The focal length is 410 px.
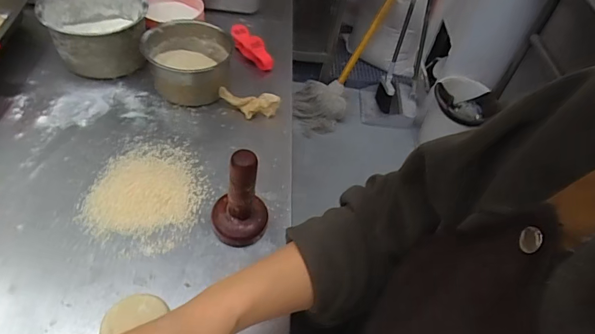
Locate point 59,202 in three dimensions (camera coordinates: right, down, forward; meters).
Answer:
(-0.290, 0.043, 0.500)

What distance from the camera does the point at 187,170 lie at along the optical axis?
1.811ft

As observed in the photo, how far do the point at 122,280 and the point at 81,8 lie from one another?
477 mm

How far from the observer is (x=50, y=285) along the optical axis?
0.433m

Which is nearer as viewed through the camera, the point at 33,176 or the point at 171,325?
the point at 171,325

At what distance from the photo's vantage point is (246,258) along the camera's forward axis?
0.482m

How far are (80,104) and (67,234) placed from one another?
0.720ft

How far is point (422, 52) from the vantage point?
1.995 m

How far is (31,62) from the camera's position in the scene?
665 millimetres

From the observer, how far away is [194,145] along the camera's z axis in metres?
0.585

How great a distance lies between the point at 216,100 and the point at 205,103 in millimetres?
18

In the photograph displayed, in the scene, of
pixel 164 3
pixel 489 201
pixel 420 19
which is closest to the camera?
pixel 489 201

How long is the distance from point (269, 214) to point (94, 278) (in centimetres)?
21.1

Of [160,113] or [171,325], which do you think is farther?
[160,113]

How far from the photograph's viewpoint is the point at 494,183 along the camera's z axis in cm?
25.2

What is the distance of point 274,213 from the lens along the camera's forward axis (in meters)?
0.531

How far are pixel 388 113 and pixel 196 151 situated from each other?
1.430 meters

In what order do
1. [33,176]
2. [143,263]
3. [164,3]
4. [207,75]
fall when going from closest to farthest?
[143,263] < [33,176] < [207,75] < [164,3]

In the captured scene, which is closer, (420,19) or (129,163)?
(129,163)

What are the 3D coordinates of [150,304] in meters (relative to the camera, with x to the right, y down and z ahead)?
(-0.152, 0.142, 0.422)

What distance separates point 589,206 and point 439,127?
1633 millimetres

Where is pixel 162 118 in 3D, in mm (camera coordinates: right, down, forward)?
(-201, -72, 610)

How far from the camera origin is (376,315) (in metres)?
0.332
